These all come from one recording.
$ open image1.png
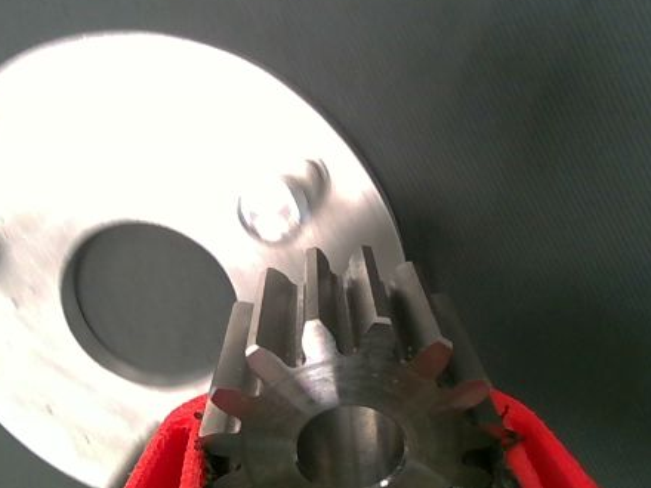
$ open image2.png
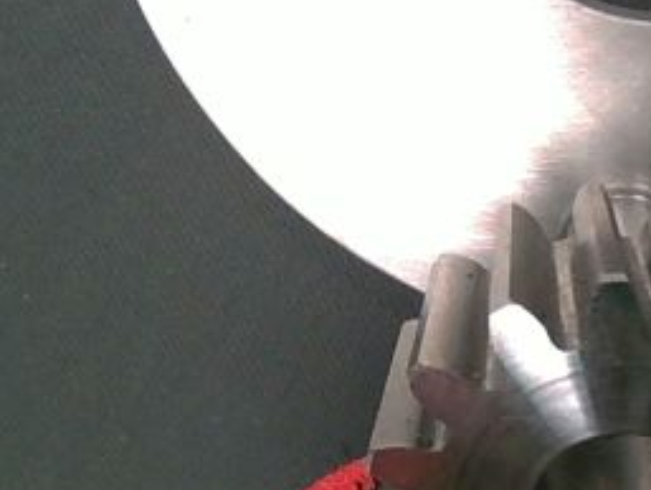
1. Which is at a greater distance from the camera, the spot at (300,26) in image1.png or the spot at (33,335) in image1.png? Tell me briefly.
The spot at (33,335) in image1.png is further.
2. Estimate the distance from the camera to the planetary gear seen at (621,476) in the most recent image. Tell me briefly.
Its depth is about 77 mm.
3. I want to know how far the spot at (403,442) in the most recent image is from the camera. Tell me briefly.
About 77 mm.
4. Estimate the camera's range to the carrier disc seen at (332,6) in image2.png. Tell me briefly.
Approximately 126 mm.
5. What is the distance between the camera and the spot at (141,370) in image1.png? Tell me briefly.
Around 167 mm.
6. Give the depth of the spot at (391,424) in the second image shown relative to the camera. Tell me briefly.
81 mm, roughly.
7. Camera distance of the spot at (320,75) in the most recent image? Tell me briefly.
It's 130 mm away.
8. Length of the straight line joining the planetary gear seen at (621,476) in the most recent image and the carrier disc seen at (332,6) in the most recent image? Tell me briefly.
It's about 73 mm.
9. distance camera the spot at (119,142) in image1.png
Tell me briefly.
Approximately 142 mm.
